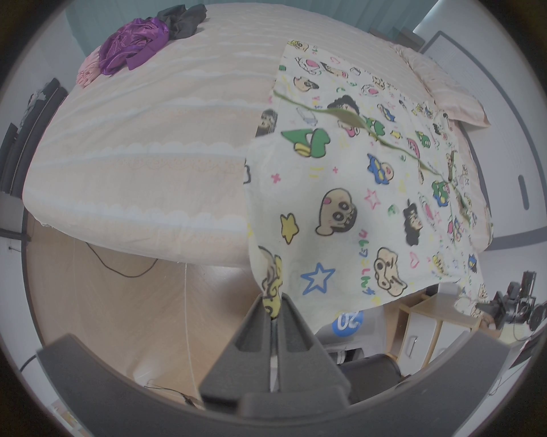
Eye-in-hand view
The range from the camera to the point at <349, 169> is 143 millimetres.
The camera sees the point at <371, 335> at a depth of 295 millimetres.
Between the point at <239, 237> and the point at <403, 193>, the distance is 215 millimetres.
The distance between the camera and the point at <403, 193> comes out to 155 millimetres.
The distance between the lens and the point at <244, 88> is 160 millimetres.
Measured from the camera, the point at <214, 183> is 136 millimetres away.
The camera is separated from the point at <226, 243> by 140 millimetres.
